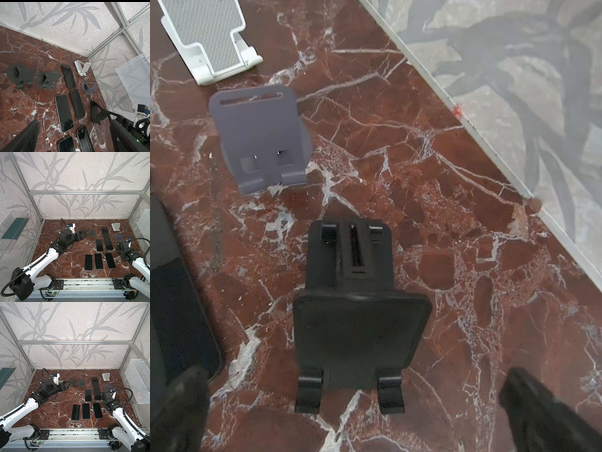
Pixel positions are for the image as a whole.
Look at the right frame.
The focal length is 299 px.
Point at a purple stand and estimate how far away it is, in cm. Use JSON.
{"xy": [261, 140], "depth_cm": 23.0}
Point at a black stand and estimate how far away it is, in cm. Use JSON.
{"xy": [359, 325], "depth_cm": 15.2}
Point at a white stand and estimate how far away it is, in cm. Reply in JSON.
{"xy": [206, 12], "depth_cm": 27.7}
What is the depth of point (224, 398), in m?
0.203
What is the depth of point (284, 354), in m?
0.218
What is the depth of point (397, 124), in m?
0.315
